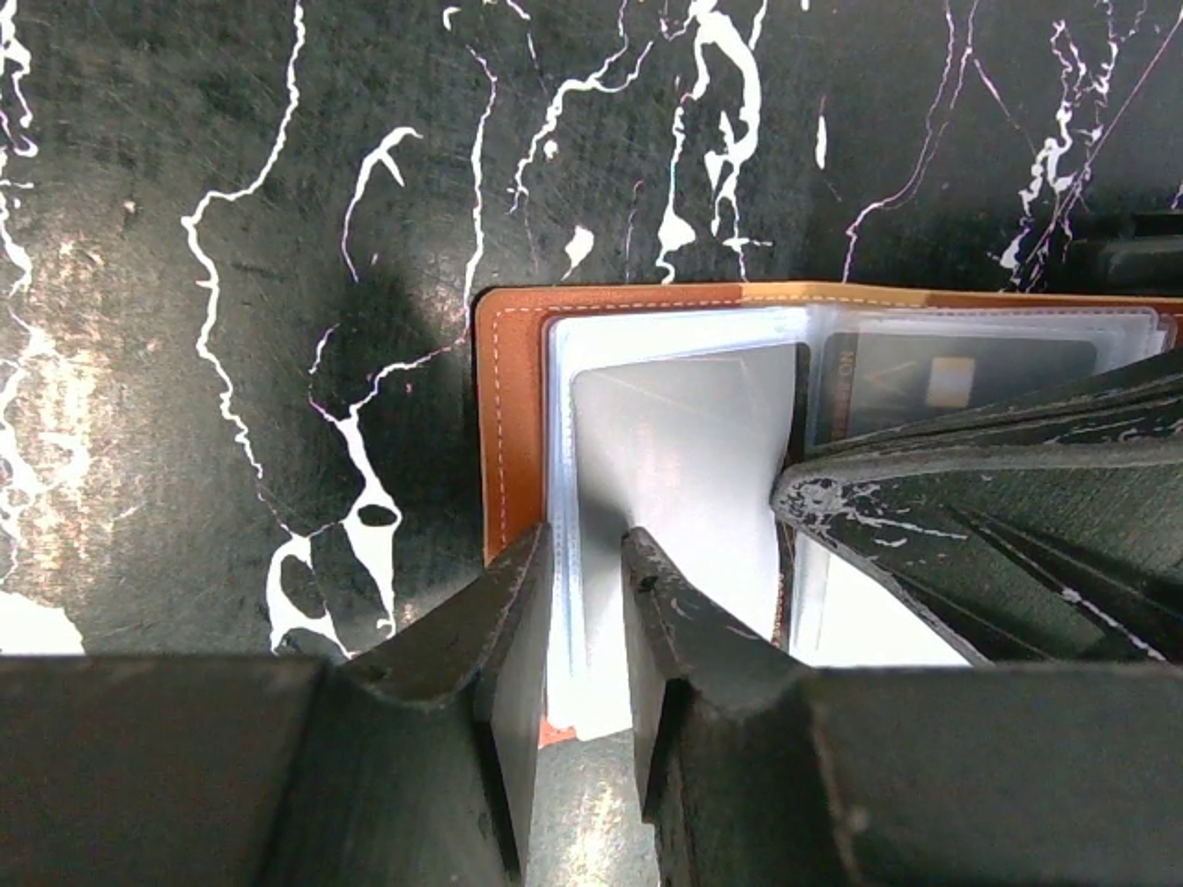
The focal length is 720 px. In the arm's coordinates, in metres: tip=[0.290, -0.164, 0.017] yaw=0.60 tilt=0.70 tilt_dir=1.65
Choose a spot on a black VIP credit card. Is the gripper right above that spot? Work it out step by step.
Black VIP credit card: pixel (884, 379)
Spot straight below the gripper: (580, 539)
Error right in the picture ≈ 0.064 m
Error up in the picture ≈ 0.032 m
Picture right, in the arm's axes = (cos(yaw), sin(yaw)) = (cos(0.60), sin(0.60)) = (0.825, 0.565)
Picture up, in the arm's axes = (-sin(yaw), cos(yaw)) = (-0.565, 0.825)
Move = error right × picture right + error up × picture up = 0.064 × (0.825, 0.565) + 0.032 × (-0.565, 0.825) = (0.035, 0.063) m
Goal = tip + move = (0.290, -0.164) + (0.035, 0.063) = (0.325, -0.101) m
Length of the move = √(0.035² + 0.063²) = 0.072 m
Lined up (within 0.02 m)? 0.072 ≥ 0.02, so no
